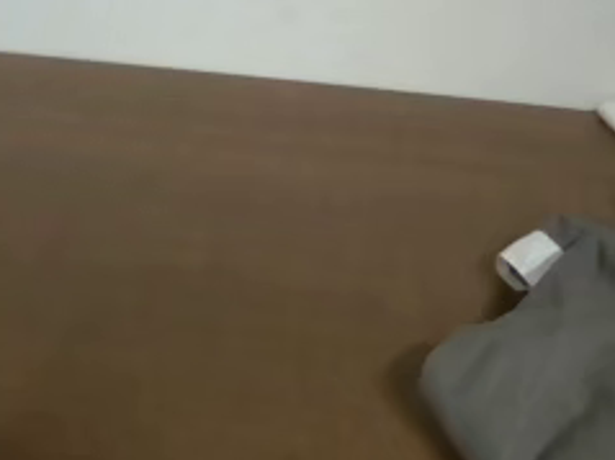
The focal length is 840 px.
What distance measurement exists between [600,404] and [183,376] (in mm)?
166

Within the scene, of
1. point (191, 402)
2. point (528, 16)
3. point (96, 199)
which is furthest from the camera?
point (528, 16)

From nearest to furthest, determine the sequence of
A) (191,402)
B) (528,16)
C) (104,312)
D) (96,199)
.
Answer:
1. (191,402)
2. (104,312)
3. (96,199)
4. (528,16)

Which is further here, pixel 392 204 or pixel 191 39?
pixel 191 39

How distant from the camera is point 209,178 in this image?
1.650 feet

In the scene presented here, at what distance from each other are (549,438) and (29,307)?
0.236 metres

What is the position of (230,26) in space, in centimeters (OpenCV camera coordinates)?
(-5.8, -15.3, 62.2)

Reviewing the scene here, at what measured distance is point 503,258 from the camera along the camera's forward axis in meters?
0.412

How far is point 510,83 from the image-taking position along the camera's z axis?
623 millimetres

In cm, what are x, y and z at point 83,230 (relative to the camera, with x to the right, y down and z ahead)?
(-11.9, -0.1, 44.8)

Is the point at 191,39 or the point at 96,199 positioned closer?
the point at 96,199

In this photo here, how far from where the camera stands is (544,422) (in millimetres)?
296

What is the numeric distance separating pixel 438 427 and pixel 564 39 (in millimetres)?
370

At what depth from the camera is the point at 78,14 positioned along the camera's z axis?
0.630m

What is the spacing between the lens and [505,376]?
313 millimetres

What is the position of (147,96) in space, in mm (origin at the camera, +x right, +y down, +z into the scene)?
(-114, -97, 600)

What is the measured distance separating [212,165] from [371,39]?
0.179m

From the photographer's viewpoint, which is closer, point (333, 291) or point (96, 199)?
point (333, 291)

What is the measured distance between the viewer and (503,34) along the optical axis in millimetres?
604

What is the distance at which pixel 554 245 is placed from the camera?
40.6cm

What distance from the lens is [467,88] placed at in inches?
24.76

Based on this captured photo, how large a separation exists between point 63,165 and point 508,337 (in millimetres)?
298

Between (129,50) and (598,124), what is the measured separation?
1.170ft
